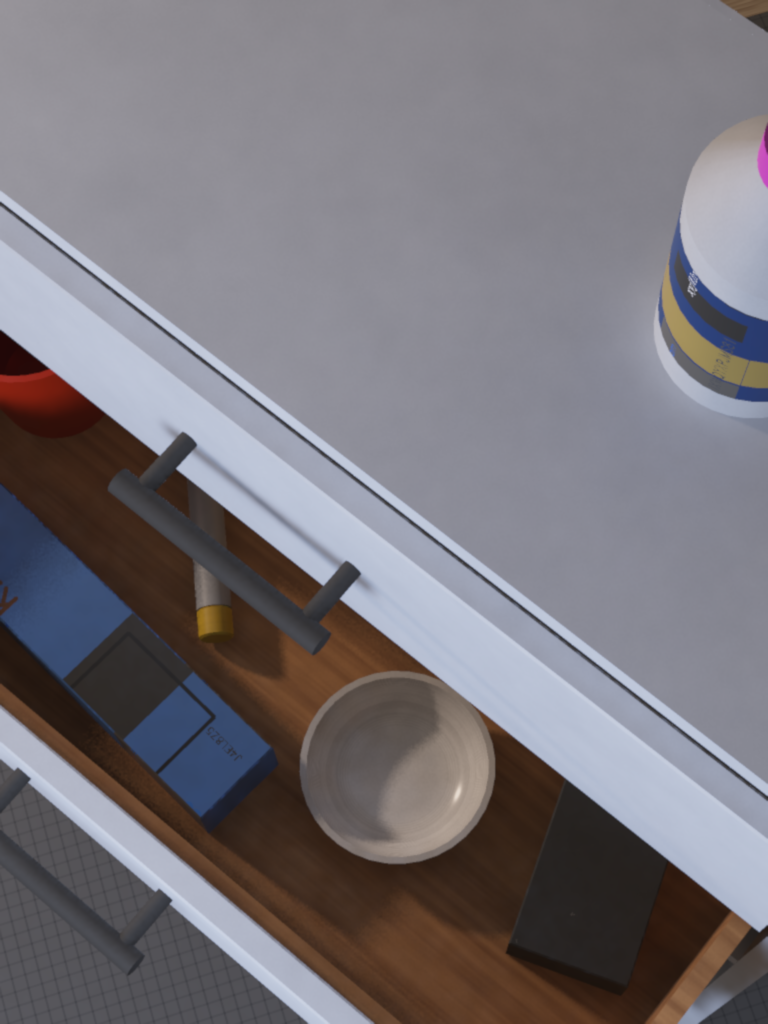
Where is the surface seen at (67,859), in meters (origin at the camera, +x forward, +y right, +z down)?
(1.221, -0.188, 0.207)

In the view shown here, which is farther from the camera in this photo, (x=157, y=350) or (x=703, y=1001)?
(x=703, y=1001)

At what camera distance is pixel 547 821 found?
931mm

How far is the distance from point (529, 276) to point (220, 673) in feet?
1.02

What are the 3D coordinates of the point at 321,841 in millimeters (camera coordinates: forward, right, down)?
(930, -28, 150)

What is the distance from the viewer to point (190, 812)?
3.003 ft

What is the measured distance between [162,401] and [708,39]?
241mm

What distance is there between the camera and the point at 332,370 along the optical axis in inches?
27.98

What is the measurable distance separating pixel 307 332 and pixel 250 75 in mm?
105

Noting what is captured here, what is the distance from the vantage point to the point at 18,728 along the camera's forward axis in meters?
0.83

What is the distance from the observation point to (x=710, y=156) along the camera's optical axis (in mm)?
626

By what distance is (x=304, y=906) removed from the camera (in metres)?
0.92

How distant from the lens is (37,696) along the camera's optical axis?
0.95 meters

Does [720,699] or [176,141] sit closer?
[720,699]

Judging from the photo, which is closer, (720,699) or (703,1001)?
(720,699)

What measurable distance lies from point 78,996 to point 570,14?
68.6 centimetres

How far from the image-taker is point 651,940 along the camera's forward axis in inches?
35.94
